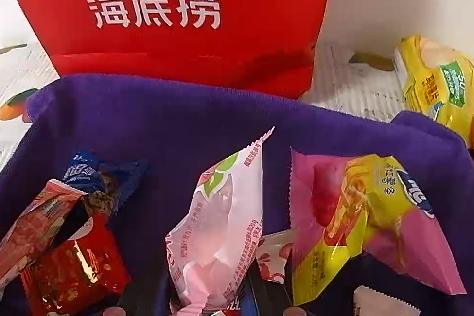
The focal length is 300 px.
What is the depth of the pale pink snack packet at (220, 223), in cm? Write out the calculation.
Actual size ≈ 2.6 cm
Edge pixels: (189, 209), (259, 241)
Size in pixels = √((259 - 189)² + (241 - 209)²) = 77 px
Distance = focal length · actual size / size in pixels = 300 · 2.6 / 77 = 10.1 cm
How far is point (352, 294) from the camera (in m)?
0.152
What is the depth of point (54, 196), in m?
0.176
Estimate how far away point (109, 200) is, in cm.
18.5
